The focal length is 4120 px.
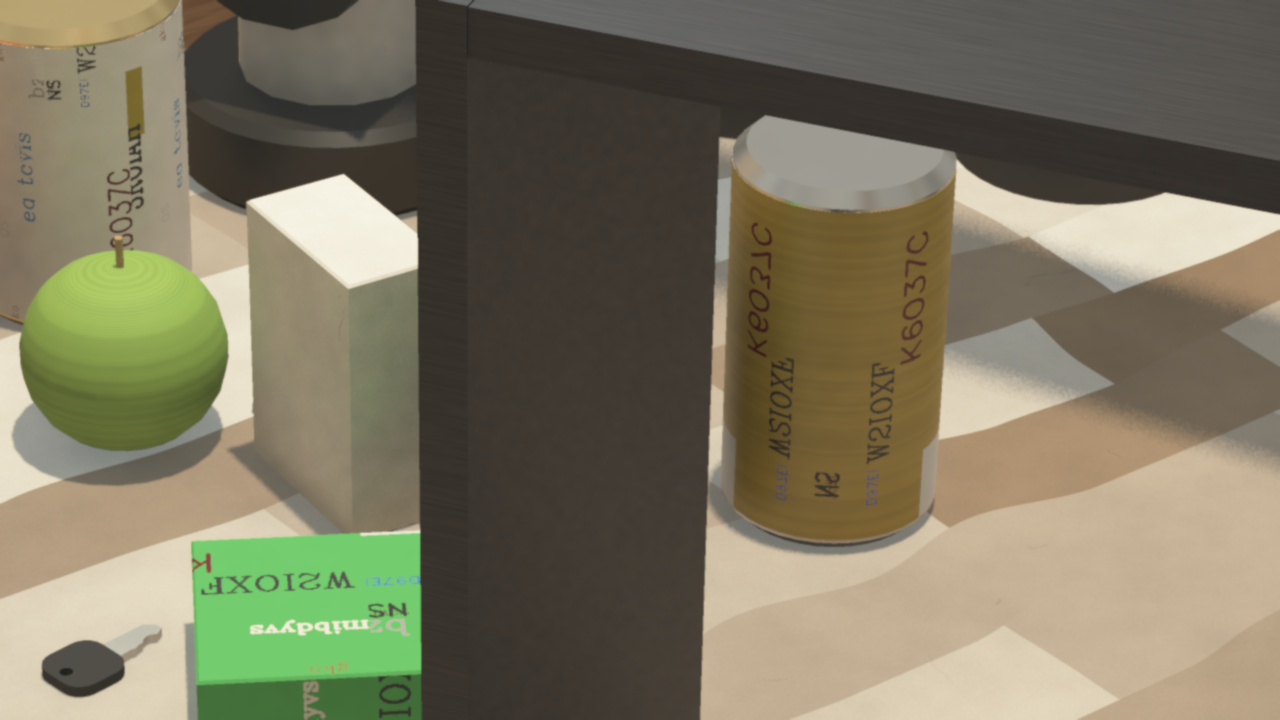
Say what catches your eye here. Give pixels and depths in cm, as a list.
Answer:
- box [336,352]: 121.5 cm

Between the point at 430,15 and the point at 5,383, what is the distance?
20.93 inches

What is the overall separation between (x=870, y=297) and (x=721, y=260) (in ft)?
0.672

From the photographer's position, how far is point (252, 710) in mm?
1135

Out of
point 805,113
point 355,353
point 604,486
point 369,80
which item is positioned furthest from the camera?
point 369,80

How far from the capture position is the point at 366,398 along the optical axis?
4.000 feet

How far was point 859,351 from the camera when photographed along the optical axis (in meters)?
1.207

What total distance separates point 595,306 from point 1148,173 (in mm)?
185

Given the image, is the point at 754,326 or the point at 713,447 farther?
the point at 713,447

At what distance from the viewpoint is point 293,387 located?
124.8cm

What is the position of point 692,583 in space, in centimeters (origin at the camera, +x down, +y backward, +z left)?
(5.7, -104.3, -1.3)

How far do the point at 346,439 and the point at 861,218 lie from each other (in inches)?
6.66

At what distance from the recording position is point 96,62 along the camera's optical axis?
129.7 cm

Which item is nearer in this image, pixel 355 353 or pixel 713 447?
pixel 355 353

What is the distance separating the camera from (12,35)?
129.4 cm

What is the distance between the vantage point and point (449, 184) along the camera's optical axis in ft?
2.745

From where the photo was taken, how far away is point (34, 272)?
4.376 ft

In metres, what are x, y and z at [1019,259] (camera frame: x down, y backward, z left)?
(-0.034, -1.404, -0.129)
